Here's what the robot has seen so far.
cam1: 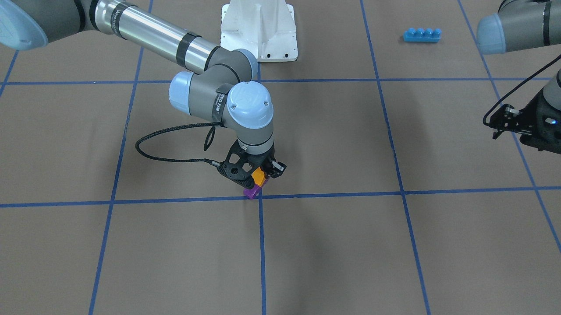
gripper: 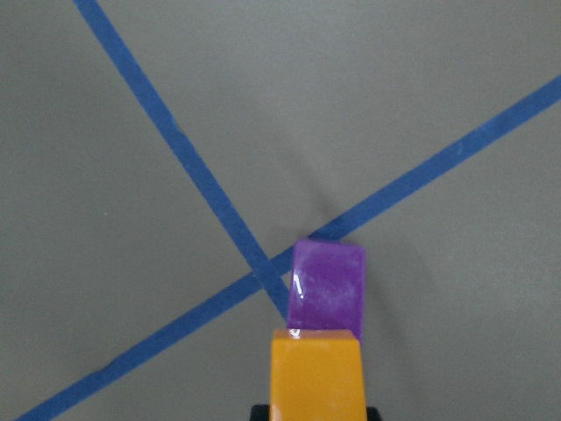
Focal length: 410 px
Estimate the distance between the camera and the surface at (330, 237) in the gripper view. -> 7.7 inches
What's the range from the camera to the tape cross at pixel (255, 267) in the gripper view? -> 7.8 inches
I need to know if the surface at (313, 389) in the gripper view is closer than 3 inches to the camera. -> no
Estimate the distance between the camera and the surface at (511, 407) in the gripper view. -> 7.6 inches
